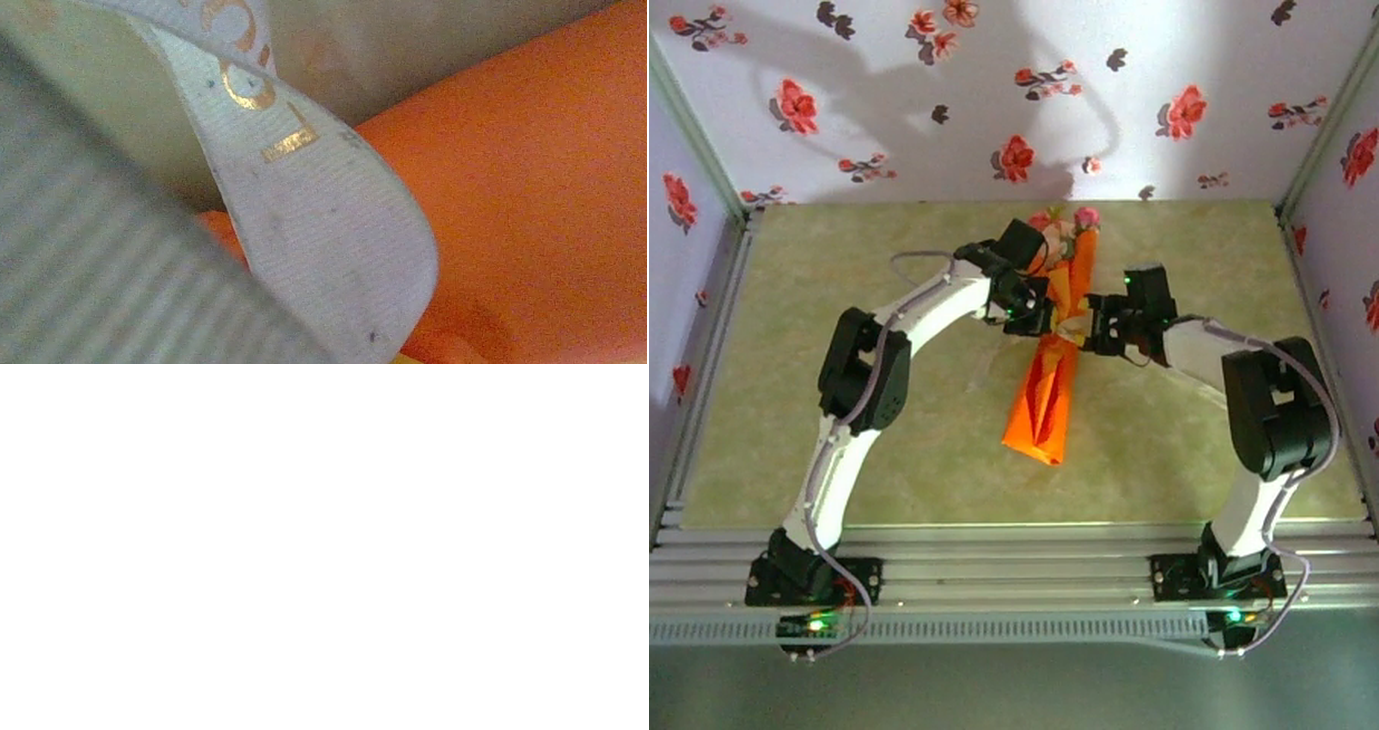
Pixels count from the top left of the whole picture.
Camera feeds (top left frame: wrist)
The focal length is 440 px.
### In the end effector frame, what up/down move lines me up with the ribbon at (310, 216) in mm? Use a full sentence.
In the eye-in-hand camera, the up/down gap between the gripper's aim and the ribbon at (310, 216) is 37mm up.

### Give me the side offset to the ribbon at (310, 216), measured from the fingertips. Answer in mm. Use a full sentence.
The arm's lateral step to align the jaws with the ribbon at (310, 216) is 6mm left.

### How far back from the lens is the ribbon at (310, 216) in mm? Use a full sentence.
Seen from the camera, the ribbon at (310, 216) lies at a depth of 68mm.

